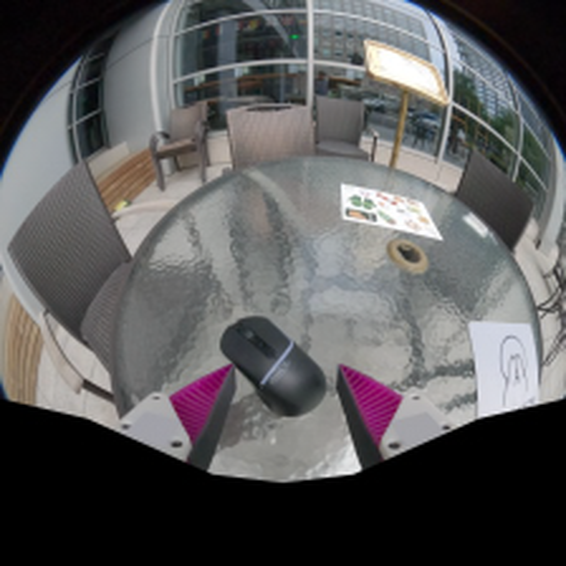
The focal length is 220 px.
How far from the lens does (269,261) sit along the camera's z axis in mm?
310

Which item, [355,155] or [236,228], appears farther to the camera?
[355,155]

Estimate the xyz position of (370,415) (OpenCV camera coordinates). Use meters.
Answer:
(0.042, 0.064, 0.086)

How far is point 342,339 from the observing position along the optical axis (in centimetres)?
23.2

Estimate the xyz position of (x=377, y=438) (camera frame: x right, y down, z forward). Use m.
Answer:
(0.039, 0.065, 0.068)

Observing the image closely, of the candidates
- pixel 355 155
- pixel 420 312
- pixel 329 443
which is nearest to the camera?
pixel 329 443

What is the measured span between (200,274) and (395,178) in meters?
0.573

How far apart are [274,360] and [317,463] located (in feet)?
0.400

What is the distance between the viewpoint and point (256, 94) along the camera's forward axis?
2.045 m

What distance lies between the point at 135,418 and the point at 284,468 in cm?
15.0

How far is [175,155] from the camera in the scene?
1900 millimetres

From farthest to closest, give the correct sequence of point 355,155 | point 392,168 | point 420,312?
point 355,155
point 392,168
point 420,312

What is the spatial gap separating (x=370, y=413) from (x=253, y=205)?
39.4 centimetres

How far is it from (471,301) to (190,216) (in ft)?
1.740

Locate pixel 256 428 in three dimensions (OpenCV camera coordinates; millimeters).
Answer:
(-25, 137, 174)

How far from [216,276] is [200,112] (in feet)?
8.858

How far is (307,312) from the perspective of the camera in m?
0.257

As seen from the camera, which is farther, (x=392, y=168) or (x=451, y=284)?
(x=392, y=168)

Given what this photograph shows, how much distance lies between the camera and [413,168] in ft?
7.266

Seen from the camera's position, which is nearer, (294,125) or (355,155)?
(294,125)

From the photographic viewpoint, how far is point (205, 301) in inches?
10.50

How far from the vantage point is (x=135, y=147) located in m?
2.063

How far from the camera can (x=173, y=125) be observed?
193.3cm
